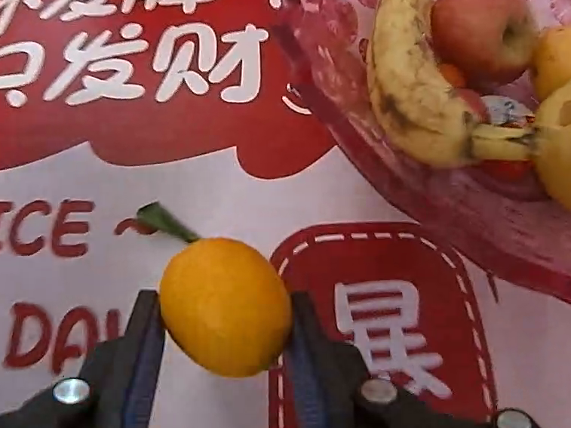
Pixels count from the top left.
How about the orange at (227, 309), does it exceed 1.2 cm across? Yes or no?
yes

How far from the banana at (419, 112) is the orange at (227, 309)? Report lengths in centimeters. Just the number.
11.8

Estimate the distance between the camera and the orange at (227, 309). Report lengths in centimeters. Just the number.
10.2

